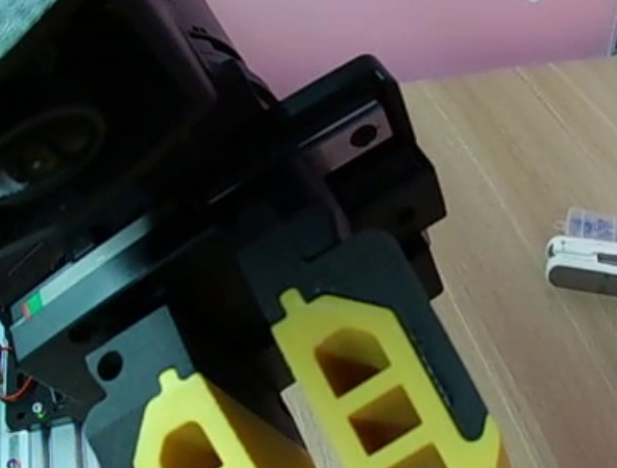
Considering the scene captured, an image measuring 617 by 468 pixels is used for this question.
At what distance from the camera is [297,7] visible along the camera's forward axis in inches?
29.73

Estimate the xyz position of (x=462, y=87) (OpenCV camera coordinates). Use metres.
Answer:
(0.178, -0.176, 0.772)

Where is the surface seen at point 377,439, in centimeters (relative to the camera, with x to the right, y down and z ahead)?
(1.1, 3.4, 11.0)

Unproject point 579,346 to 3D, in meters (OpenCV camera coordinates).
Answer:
(0.218, 0.089, 0.508)

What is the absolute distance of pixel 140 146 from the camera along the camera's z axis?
0.084 m

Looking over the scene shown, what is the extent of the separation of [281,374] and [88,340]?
51 millimetres

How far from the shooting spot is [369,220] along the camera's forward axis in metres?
0.144

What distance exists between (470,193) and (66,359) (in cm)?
55.9

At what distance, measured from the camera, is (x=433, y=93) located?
76.4 centimetres

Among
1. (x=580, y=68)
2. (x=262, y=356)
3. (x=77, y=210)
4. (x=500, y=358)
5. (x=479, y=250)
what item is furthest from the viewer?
(x=580, y=68)

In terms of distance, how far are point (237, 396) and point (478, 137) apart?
624mm

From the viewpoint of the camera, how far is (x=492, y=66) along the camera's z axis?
870mm

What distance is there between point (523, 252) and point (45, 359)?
52.0 centimetres

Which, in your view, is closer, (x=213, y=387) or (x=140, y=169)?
(x=140, y=169)

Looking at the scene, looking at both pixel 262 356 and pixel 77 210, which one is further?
pixel 262 356

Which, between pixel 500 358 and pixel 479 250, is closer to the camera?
pixel 500 358

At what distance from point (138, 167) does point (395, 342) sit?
5.0cm

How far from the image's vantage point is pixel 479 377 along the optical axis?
49.7 centimetres

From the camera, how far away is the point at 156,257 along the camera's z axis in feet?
0.406

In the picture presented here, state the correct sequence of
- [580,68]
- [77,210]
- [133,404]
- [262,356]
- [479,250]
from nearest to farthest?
1. [77,210]
2. [133,404]
3. [262,356]
4. [479,250]
5. [580,68]

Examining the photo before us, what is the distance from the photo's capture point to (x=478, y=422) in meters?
0.103

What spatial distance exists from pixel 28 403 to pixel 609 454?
454 mm

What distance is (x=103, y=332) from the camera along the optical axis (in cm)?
12.7
